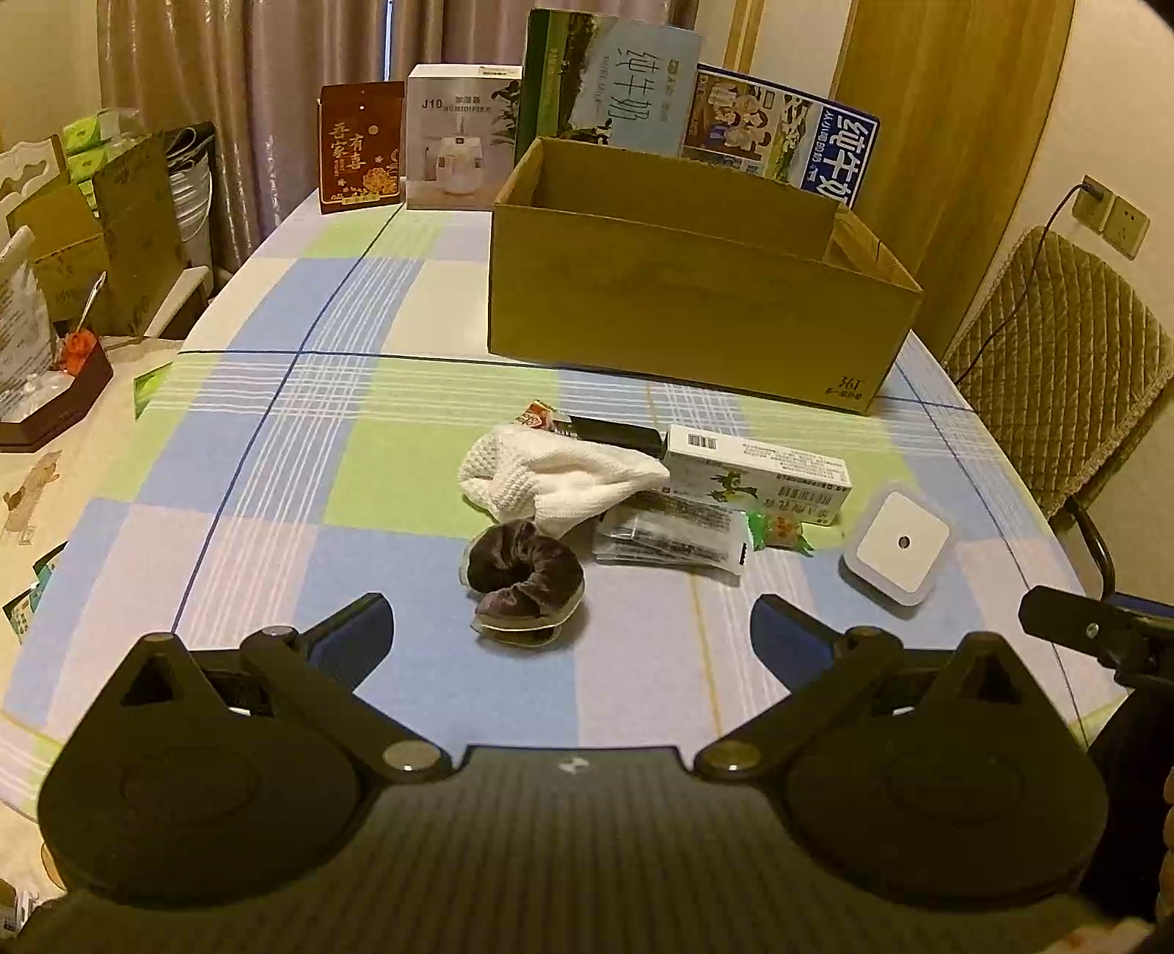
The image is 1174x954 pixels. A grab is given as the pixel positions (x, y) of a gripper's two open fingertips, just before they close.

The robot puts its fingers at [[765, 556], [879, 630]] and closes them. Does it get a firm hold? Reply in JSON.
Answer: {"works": false, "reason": "misses"}

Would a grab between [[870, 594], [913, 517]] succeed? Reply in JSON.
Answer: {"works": false, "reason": "slips"}

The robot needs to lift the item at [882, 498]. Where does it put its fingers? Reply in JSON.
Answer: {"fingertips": [[842, 520], [946, 569]]}

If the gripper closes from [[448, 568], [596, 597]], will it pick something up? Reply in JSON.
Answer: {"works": true}

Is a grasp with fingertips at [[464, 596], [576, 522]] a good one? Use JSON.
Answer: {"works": false, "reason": "finger_hits_object"}

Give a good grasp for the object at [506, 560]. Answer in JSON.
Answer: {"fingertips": [[453, 544], [595, 571]]}

